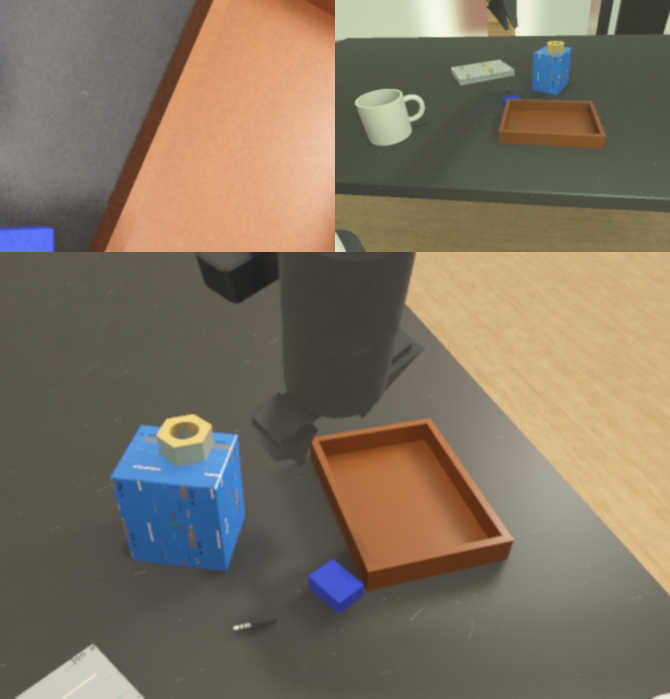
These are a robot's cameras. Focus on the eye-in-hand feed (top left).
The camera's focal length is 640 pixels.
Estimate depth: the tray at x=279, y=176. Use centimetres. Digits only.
31

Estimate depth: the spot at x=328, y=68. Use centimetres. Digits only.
33

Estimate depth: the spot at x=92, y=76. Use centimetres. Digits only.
29

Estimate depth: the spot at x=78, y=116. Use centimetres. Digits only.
29

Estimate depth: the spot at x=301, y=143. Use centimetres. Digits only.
32

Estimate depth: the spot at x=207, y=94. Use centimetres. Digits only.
30

